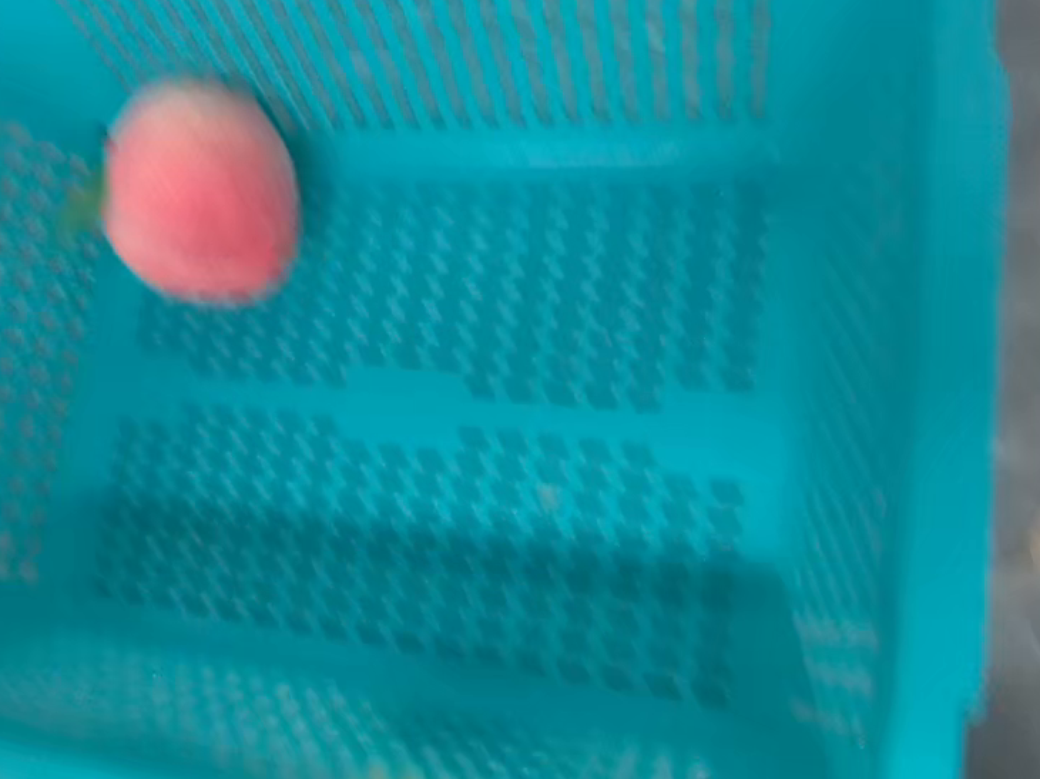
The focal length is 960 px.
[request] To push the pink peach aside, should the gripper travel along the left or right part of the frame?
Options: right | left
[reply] left
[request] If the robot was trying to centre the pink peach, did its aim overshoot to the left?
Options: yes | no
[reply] no
